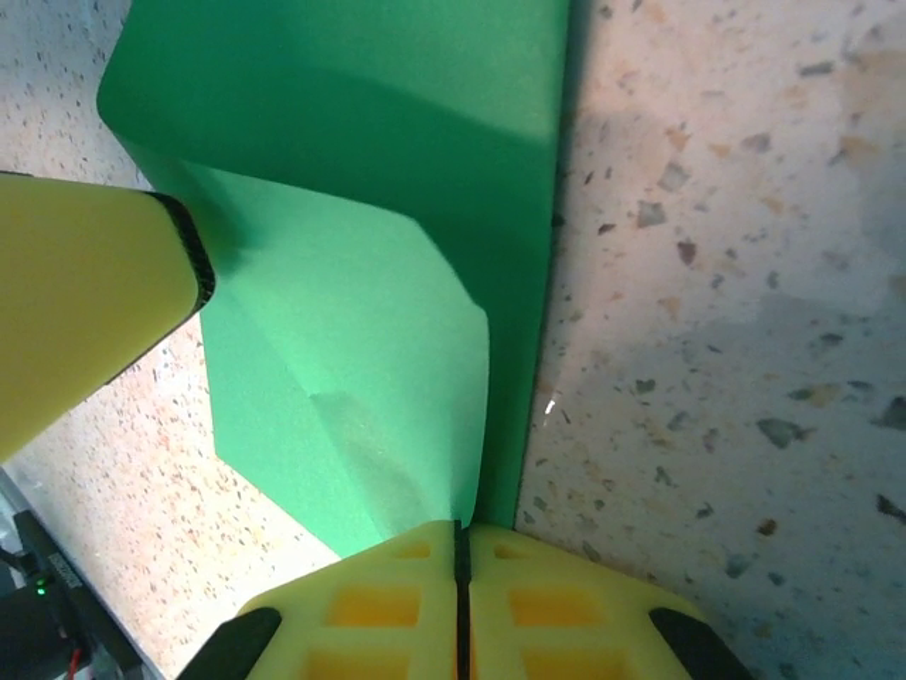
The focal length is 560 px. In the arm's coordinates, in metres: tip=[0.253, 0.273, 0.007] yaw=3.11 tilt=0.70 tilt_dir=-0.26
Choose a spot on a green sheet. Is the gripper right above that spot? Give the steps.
Green sheet: pixel (401, 116)
Going straight down, the gripper lands at: (470, 545)
Error right in the image ~ -0.008 m
Error up in the image ~ 0.069 m
Image right, in the arm's axes = (cos(yaw), sin(yaw)) = (cos(3.11), sin(3.11)) = (-1.000, 0.032)
Image up, in the arm's axes = (-sin(yaw), cos(yaw)) = (-0.032, -1.000)
Move = error right * image right + error up * image up = -0.008 * (-1.000, 0.032) + 0.069 * (-0.032, -1.000) = (0.006, -0.069) m
Target = tip + move = (0.253, 0.273) + (0.006, -0.069) = (0.259, 0.204) m
Length of the move = sqrt(0.006**2 + (-0.069)**2) = 0.069 m
Lined up (within 0.02 m)? 0.069 >= 0.02, so no
